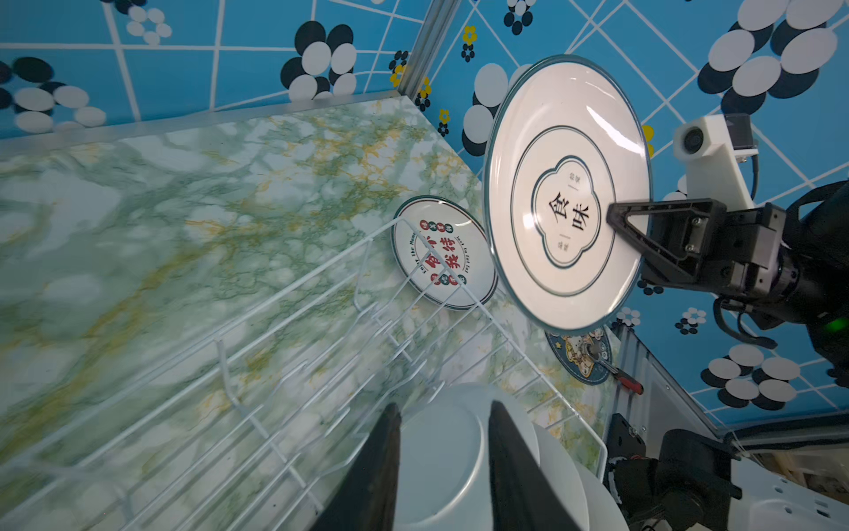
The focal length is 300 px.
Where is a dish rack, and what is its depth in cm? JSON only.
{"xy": [243, 423], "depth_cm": 27.0}
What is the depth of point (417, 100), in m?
0.744
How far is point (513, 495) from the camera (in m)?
0.062
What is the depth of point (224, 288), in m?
0.317
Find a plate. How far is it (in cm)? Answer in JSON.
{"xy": [440, 220], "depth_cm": 52.4}
